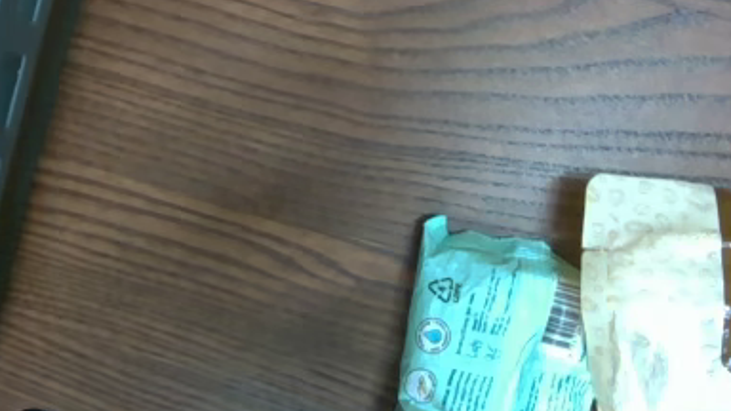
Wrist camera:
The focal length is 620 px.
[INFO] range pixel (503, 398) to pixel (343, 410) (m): 0.069
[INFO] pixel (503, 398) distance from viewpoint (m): 0.224
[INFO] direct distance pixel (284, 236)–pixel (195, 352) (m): 0.063
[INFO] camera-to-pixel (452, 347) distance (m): 0.225
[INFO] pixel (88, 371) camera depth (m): 0.262
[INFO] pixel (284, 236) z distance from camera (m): 0.253
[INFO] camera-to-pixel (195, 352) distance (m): 0.258
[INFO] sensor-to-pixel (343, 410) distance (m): 0.255
